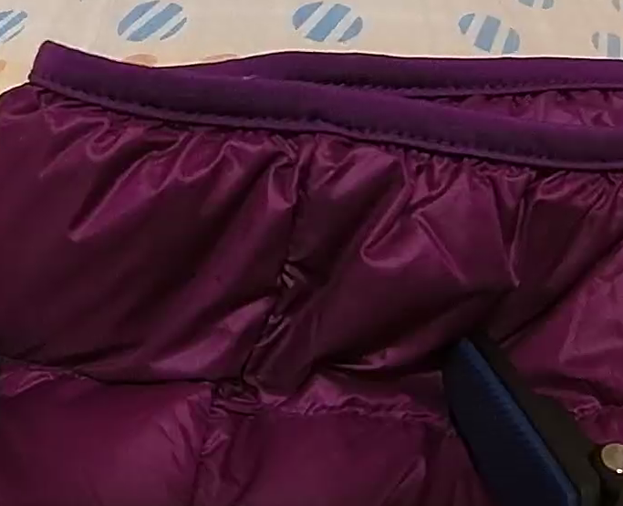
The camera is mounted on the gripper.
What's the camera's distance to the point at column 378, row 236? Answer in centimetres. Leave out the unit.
9.4

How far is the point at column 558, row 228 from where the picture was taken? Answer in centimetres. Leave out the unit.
9.9

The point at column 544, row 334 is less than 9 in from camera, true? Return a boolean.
true

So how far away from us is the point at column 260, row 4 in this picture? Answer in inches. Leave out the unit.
8.6

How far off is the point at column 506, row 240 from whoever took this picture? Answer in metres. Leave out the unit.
0.096

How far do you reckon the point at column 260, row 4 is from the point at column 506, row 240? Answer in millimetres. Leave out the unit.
168

